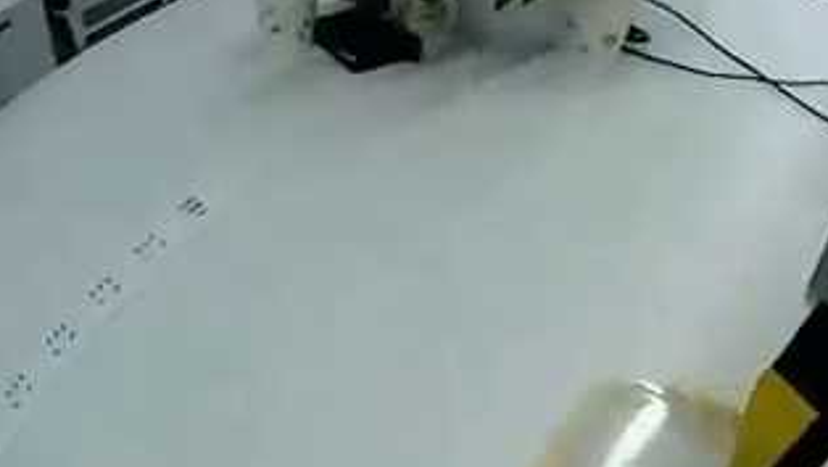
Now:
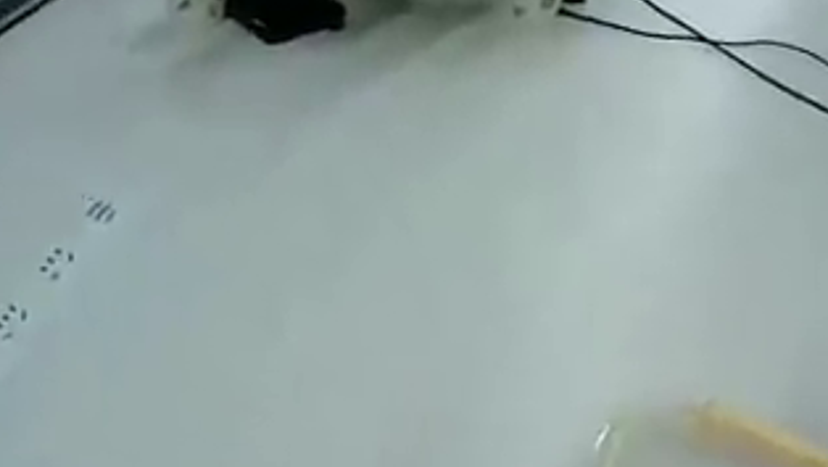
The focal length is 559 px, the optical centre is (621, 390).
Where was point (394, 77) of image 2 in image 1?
[463, 108]
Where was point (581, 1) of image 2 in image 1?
[644, 40]
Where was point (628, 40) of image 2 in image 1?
[688, 79]
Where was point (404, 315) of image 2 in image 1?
[453, 316]
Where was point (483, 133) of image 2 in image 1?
[541, 162]
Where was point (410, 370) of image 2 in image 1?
[452, 362]
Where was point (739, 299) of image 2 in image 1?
[765, 322]
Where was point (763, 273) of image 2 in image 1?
[792, 299]
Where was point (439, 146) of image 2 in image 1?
[499, 172]
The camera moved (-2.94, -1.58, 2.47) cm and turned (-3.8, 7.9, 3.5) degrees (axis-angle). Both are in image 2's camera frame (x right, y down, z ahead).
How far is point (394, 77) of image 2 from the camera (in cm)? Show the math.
Match in image 1: (463, 108)
Lens distortion: too large to triangulate
Depth by eye ≈ 33.1 cm
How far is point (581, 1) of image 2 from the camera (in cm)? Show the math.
Match in image 1: (644, 40)
Lens distortion: too large to triangulate
Depth by eye ≈ 49.4 cm
